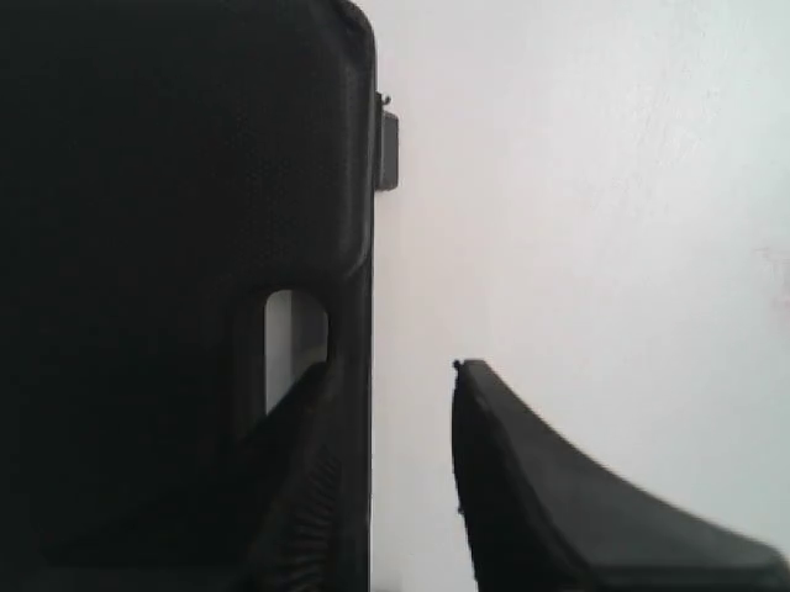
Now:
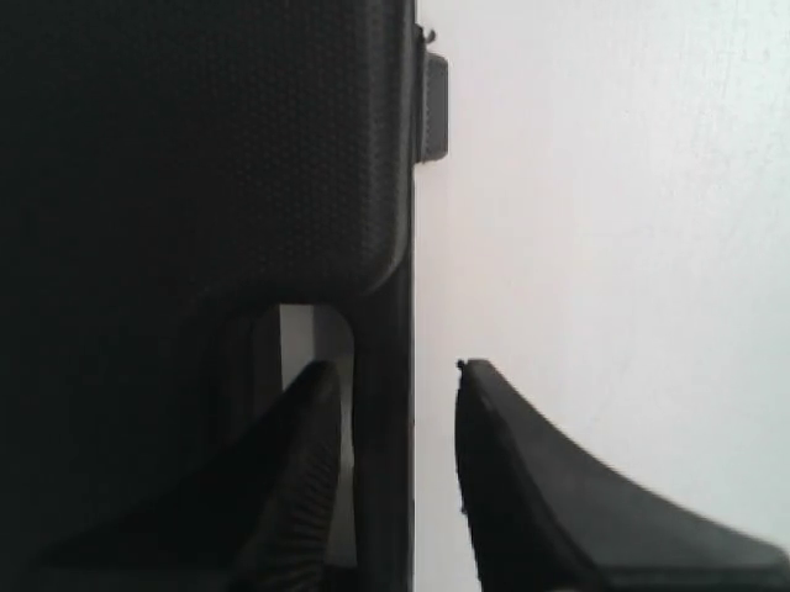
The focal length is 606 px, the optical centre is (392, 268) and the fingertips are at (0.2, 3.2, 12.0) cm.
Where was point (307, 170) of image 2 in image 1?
[297, 188]
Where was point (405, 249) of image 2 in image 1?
[368, 250]
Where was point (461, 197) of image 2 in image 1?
[410, 219]
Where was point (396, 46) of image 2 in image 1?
[365, 107]
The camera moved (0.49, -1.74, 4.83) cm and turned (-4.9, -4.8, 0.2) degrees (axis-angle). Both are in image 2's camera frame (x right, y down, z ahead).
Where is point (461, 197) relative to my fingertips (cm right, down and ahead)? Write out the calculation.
In image 1: (410, 219)
Lens distortion: small
Corrected for the turn = (410, 219) rotated by (4.9, 4.8, -0.2) degrees = (461, 166)
Disparity in y = 166 - 197 = -31 px
Pixels from centre = 166 - 268 = -102 px
Depth = (focal length * move down - pixels from centre * move ahead) / disparity = (606 * (-1.74) - (-102) * 4.83) / (-31) = (-1054.44 - (-492.66)) / (-31) = -561.78 / (-31) = 18.1 cm
Right of the camera = (x - centre x) * depth / focal length = (461 - 392) * 18.1 / 606 = 2.1 cm
Down from the camera = (y - centre y) * depth / focal length = (197 - 268) * 18.1 / 606 = -2.1 cm
From the fingertips = (right, down, depth) - fingertips = (2.1, -2.1, 18.1) - (0.2, 3.2, 12.0) = (1.9, -5.3, 6.1) cm
Would closing now pinch that exact spot? no
